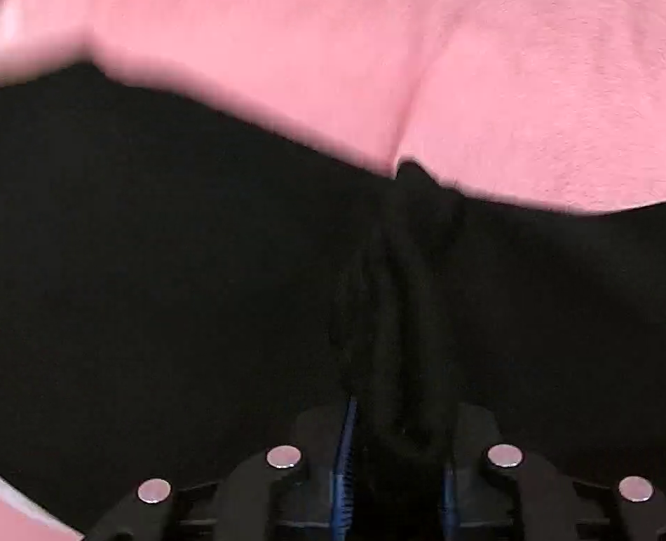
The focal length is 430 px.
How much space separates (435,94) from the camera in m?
0.274

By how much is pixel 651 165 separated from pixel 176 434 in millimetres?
281

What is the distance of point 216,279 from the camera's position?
178mm

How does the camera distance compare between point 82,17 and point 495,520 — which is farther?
point 82,17

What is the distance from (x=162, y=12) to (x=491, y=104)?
30.8cm

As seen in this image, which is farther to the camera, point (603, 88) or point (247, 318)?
point (603, 88)

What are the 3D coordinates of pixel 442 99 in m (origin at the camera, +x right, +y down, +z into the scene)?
(0.071, -0.116, 0.269)

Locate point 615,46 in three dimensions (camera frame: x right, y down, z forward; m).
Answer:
(0.216, -0.181, 0.253)

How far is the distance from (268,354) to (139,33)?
13.24 inches

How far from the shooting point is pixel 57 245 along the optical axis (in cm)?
18.8

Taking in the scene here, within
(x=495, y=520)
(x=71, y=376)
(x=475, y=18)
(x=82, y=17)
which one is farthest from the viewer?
(x=82, y=17)

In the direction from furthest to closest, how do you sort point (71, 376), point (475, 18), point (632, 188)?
point (475, 18), point (632, 188), point (71, 376)

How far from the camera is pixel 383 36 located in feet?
1.023

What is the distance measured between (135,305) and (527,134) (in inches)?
9.24

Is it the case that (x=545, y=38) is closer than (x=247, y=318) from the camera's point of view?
No

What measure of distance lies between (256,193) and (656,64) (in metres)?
0.310

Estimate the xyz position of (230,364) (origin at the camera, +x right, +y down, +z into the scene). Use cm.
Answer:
(-3.9, 3.5, 15.8)

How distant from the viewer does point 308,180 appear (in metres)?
0.205

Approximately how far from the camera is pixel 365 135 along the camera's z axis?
10.65 inches

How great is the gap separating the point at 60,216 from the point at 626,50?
1.321 ft

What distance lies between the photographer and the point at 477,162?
231mm

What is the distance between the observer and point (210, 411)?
0.149 m

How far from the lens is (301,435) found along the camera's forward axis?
86 millimetres
